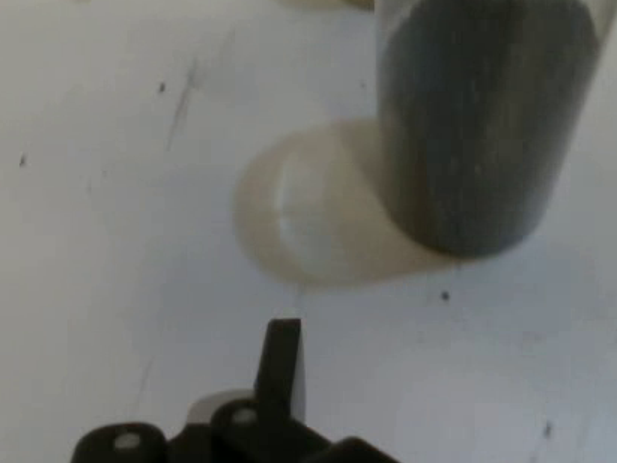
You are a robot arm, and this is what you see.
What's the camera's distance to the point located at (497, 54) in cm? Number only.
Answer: 21.8
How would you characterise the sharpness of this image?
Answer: The image is rather soft and slightly blurry, with little fine detail.
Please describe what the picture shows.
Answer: The picture shows a clear-rimmed container with dark contents casting a shadow on a scuffed white surface scattered with small dark specks, with part of a black gripper at the bottom edge.
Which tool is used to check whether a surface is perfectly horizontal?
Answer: A spirit level
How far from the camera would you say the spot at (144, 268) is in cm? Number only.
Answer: 33.5
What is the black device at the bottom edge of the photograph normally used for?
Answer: It appears to be a gripper, which is normally used for grasping and holding objects.
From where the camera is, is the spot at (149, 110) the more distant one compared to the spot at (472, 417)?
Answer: Yep
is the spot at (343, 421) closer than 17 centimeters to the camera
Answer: Nope
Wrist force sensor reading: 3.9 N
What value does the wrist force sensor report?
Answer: 3.9 N
